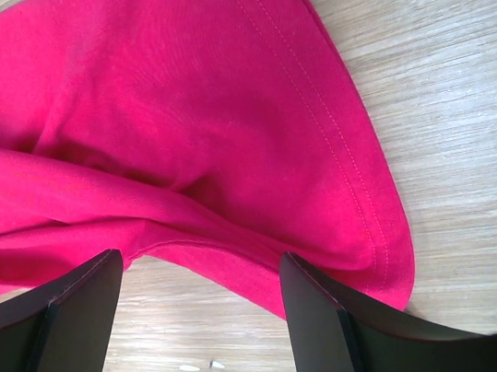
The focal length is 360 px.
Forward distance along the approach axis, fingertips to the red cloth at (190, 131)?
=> 69 mm.
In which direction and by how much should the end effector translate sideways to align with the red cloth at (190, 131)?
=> Left 5 mm.
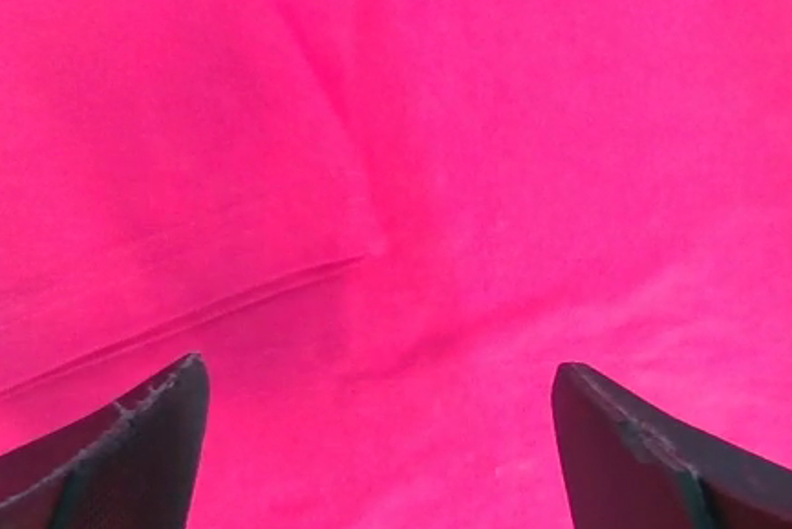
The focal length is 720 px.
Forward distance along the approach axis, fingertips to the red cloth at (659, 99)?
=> 108 mm.
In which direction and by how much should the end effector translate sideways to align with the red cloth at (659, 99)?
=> Right 85 mm.
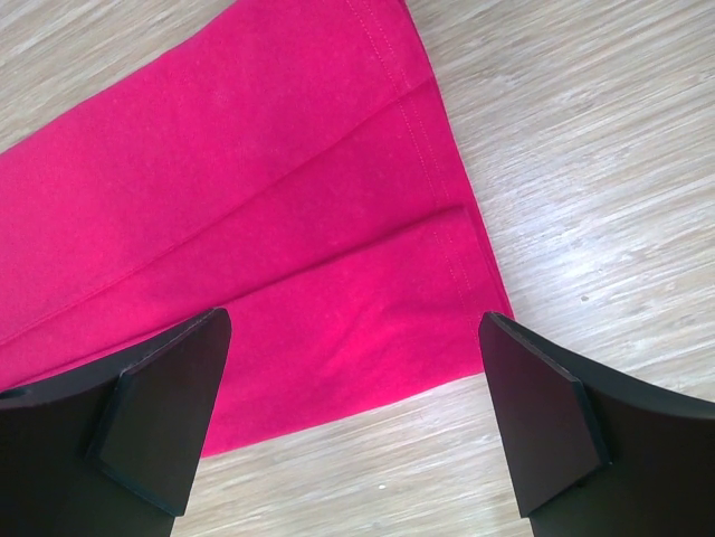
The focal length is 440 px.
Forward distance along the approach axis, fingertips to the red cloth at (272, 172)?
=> 134 mm.
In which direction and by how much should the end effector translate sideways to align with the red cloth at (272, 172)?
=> Left 51 mm.
